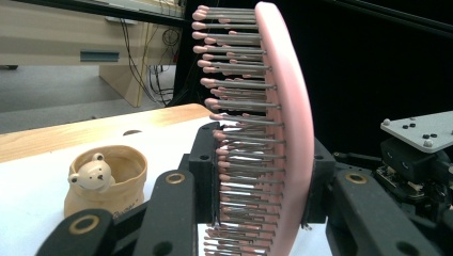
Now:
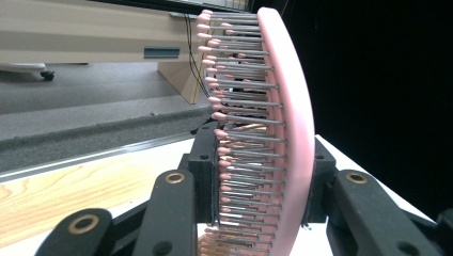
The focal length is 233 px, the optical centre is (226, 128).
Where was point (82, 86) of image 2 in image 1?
[11, 92]
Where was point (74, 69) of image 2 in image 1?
out of view
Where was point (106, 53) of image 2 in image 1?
[37, 56]
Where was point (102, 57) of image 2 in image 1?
[32, 59]
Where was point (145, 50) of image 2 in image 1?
[82, 53]
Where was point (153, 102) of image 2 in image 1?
[94, 107]
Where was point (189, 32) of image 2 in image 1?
[126, 37]
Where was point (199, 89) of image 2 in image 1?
[142, 92]
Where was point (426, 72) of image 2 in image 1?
[323, 67]
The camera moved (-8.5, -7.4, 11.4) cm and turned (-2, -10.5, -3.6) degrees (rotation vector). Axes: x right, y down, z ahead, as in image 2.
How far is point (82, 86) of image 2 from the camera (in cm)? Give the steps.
Same point in image 1: (11, 92)
Lens distortion: small
Without the rotation = (11, 92) rotated by (2, 10.5, 3.6) degrees = (81, 78)
Disparity in y = 78 - 86 = -8 px, too small to triangulate
Depth ≈ 149.1 cm
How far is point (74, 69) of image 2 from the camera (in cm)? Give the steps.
Same point in image 1: out of view, so can't triangulate
Depth ≈ 162.4 cm
